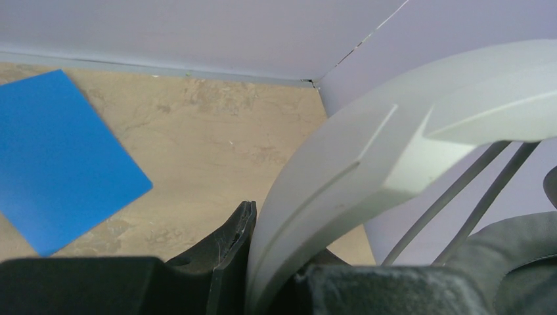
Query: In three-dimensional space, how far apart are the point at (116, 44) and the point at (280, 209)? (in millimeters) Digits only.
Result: 528
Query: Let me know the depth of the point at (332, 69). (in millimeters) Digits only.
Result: 749
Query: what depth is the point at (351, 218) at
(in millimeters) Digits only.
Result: 61
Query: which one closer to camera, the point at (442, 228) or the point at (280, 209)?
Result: point at (280, 209)
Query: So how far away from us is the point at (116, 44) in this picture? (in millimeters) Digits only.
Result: 470
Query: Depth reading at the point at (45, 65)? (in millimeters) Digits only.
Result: 433
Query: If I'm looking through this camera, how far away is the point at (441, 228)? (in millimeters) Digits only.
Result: 561
